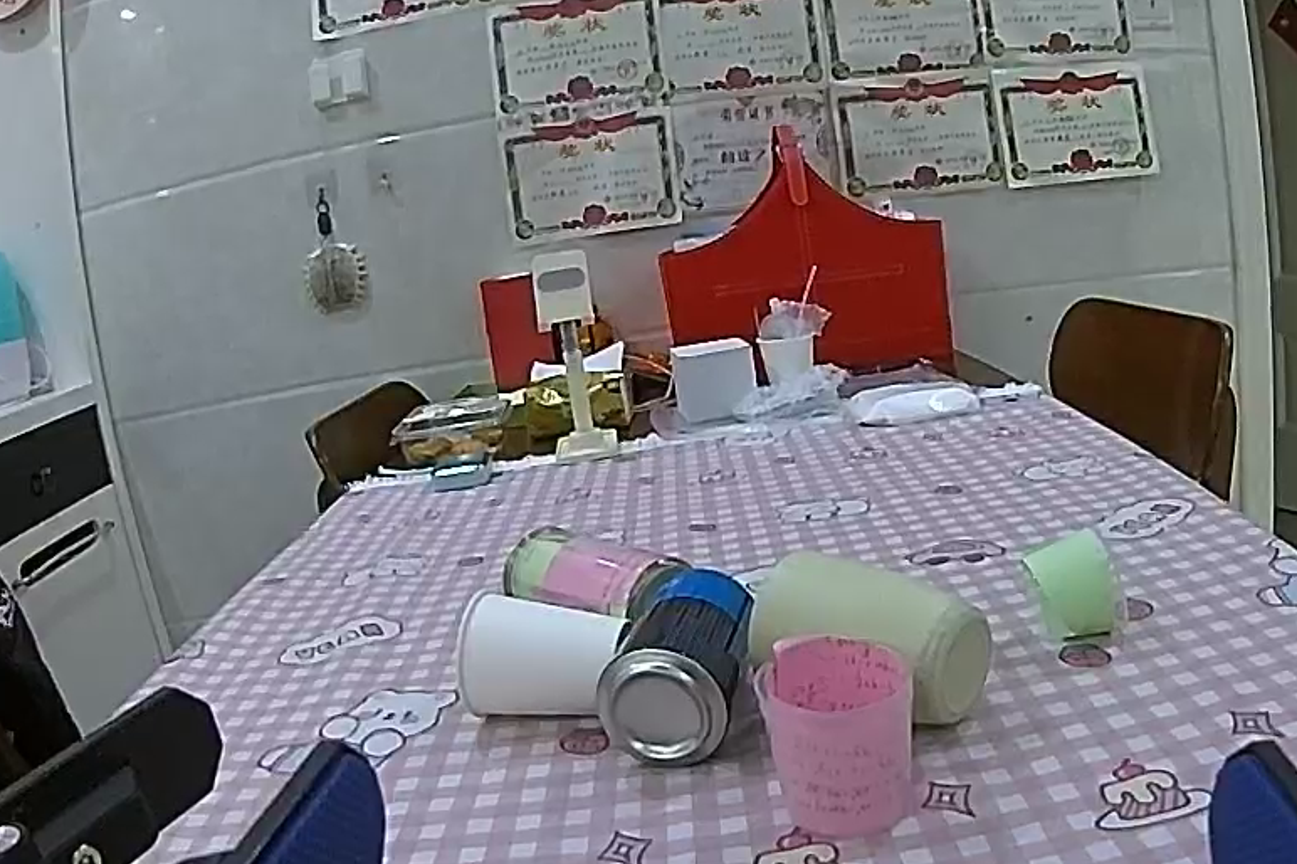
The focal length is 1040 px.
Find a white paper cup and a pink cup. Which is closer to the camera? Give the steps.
White paper cup: at (531, 658), depth ~ 53.3 cm
Pink cup: at (830, 696), depth ~ 43.7 cm
Compare the depths: 43.7 < 53.3
Closer: pink cup
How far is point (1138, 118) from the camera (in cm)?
168.3
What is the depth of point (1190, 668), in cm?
51.7
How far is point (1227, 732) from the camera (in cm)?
45.0
